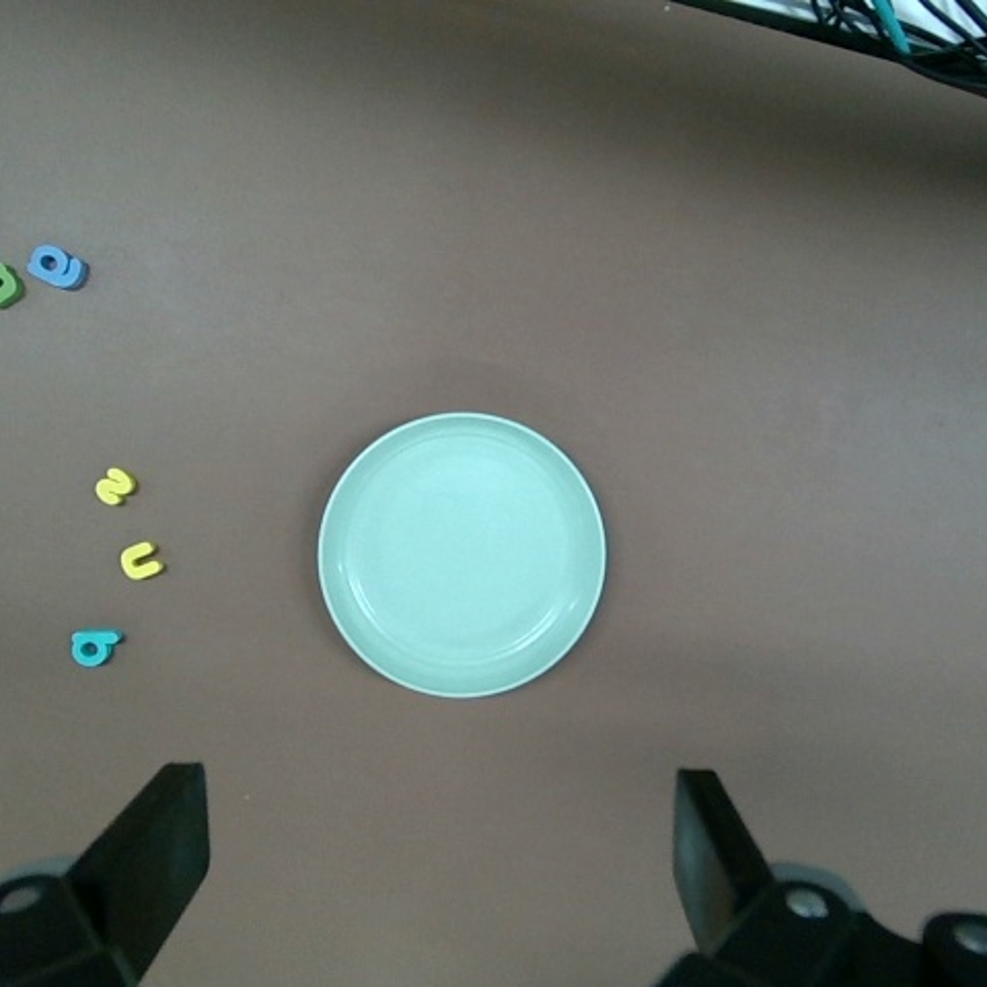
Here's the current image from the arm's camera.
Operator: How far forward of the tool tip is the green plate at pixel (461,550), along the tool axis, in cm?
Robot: The green plate at pixel (461,550) is 40.6 cm ahead.
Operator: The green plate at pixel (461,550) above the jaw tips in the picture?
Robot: Yes.
